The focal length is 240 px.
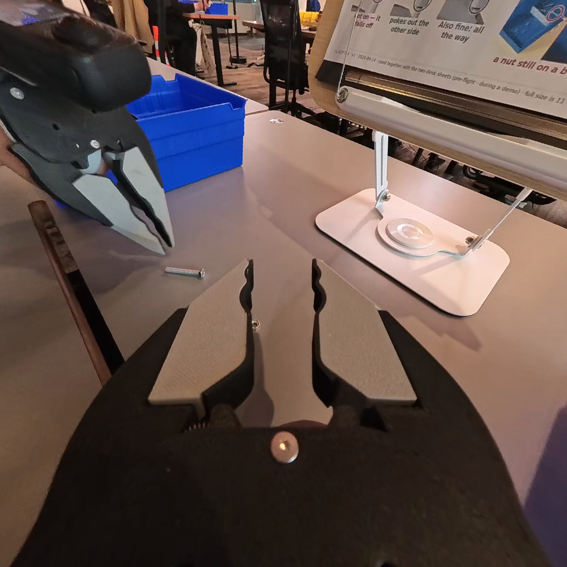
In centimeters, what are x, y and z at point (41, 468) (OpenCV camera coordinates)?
(-16.0, 12.2, 15.7)

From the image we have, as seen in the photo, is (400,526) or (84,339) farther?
(84,339)

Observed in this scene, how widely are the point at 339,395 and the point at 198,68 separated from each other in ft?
18.057

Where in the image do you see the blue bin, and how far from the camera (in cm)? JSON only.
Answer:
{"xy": [196, 135], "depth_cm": 35.0}

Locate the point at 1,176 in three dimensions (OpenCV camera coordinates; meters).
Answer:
(-0.449, -0.170, 0.379)

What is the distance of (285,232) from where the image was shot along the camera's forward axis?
0.329m

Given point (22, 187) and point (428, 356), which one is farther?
point (22, 187)

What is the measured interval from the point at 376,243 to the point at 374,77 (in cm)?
17.4

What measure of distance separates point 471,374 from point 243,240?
279 mm

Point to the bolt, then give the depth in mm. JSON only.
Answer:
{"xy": [185, 272], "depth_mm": 267}

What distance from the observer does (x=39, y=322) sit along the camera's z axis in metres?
0.224

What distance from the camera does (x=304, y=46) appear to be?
2.092 m

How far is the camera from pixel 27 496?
0.487ft

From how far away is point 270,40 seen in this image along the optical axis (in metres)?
2.236

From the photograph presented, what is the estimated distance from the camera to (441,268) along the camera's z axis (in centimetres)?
29.4

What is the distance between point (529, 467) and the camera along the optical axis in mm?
171

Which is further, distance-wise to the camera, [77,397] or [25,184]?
[25,184]

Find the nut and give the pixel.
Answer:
(255,322)

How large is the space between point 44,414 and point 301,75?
2954 mm

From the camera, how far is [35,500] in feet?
0.484
